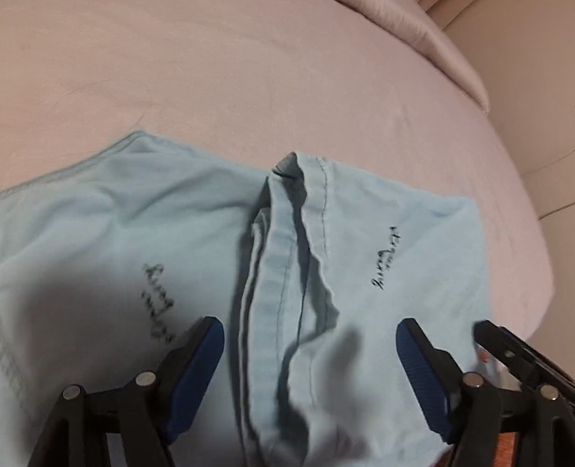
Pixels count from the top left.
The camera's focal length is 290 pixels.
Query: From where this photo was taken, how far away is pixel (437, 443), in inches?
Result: 4.8
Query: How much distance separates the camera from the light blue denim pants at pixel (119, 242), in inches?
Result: 4.0
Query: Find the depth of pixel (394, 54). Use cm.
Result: 41.0
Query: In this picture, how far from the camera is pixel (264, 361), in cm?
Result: 10.6
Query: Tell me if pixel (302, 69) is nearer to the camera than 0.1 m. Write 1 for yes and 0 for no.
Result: 0
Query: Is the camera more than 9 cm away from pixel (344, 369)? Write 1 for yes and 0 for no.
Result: 1
